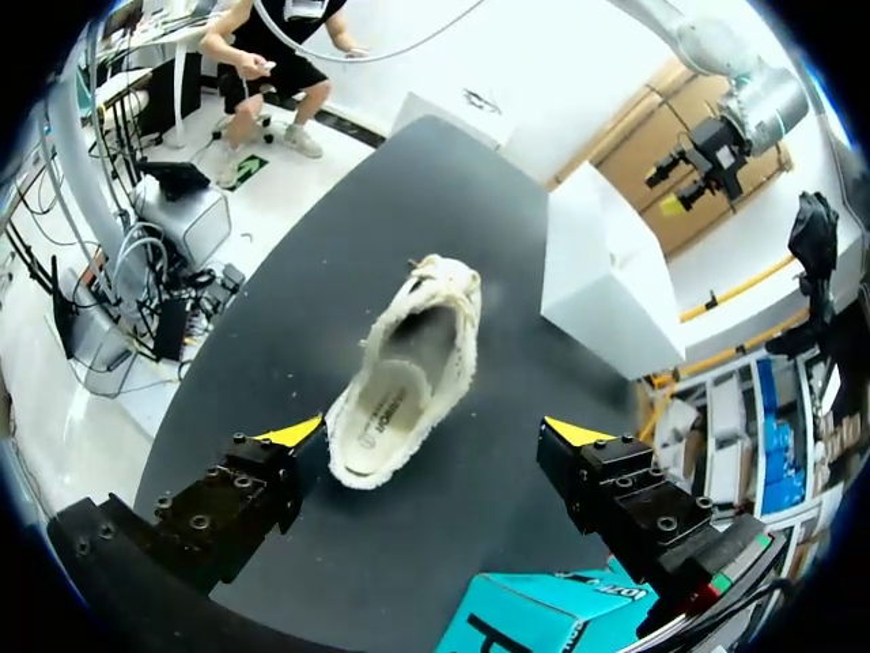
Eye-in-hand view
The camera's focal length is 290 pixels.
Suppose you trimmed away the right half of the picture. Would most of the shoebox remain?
No
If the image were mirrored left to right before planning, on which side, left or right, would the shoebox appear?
Left
